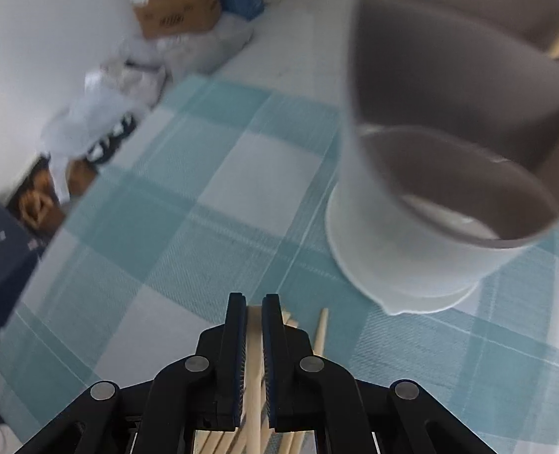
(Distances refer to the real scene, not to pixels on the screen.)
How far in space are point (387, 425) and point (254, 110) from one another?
10.03 inches

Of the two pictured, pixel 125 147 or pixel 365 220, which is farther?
pixel 125 147

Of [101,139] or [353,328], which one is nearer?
[353,328]

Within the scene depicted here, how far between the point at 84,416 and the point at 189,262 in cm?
15.1

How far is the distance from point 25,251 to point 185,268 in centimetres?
62.6

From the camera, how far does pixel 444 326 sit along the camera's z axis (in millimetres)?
171

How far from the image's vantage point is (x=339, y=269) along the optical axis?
19.3 cm

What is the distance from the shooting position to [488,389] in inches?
5.75

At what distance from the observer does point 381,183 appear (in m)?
0.09

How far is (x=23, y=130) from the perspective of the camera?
65.7 centimetres

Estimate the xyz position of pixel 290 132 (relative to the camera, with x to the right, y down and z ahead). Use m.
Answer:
(0.010, -0.078, 0.246)

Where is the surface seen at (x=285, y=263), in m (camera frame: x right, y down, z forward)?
(0.004, 0.024, 0.197)

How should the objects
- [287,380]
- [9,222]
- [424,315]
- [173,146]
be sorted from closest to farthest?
[287,380] < [424,315] < [173,146] < [9,222]

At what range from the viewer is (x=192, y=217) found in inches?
8.49

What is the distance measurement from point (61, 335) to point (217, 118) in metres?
0.22

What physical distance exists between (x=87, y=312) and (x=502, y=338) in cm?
29.3

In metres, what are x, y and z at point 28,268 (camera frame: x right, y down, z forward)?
(-0.579, 0.099, 0.534)

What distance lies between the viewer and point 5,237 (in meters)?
0.55

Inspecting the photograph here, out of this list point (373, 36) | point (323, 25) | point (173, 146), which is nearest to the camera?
point (373, 36)

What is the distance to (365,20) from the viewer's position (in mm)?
96

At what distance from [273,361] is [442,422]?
5.1 centimetres

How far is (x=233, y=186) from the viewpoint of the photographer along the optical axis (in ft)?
0.74

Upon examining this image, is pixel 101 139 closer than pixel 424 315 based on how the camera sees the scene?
No
